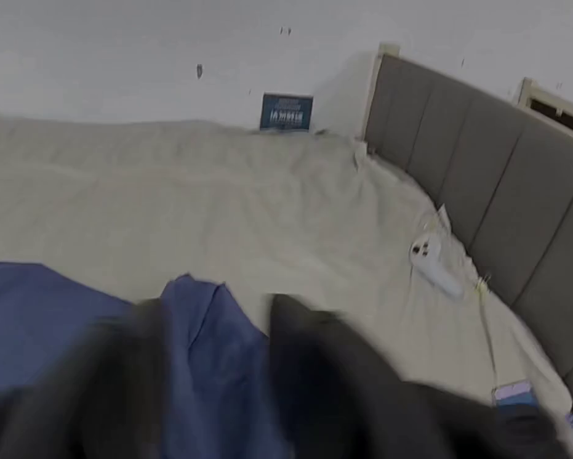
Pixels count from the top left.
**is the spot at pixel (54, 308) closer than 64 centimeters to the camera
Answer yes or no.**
Yes

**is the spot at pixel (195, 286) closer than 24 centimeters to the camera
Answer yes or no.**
No

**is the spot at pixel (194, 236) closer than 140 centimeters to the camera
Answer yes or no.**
Yes

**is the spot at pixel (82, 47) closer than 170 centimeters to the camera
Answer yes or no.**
Yes

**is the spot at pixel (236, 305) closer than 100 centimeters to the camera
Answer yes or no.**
Yes

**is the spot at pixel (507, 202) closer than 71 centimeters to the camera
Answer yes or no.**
Yes

